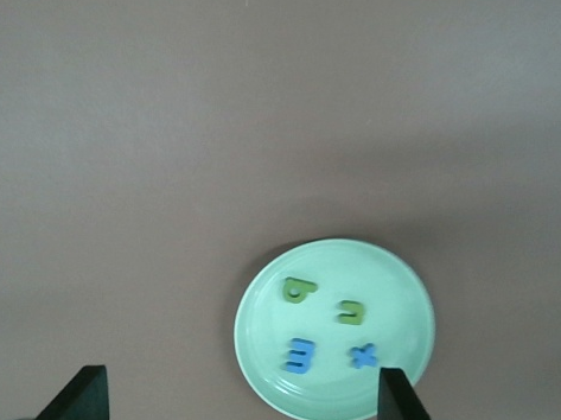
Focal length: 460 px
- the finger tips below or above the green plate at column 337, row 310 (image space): below
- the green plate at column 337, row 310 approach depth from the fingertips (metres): 0.312
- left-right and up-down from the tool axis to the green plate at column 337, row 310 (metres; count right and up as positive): 0.078, -0.060
